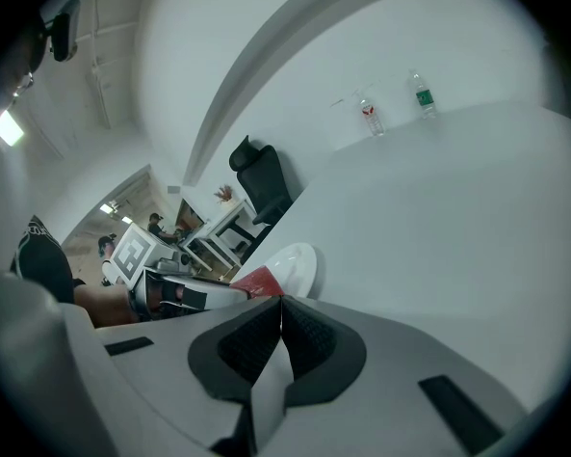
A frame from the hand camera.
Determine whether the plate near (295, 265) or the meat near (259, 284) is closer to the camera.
The meat
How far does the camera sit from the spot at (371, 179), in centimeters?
30.0 centimeters
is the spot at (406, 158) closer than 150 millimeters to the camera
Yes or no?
No
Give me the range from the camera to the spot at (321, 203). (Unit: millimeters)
359 millimeters
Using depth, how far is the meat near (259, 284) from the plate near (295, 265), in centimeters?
8.2 centimeters
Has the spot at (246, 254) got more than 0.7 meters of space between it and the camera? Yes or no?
Yes
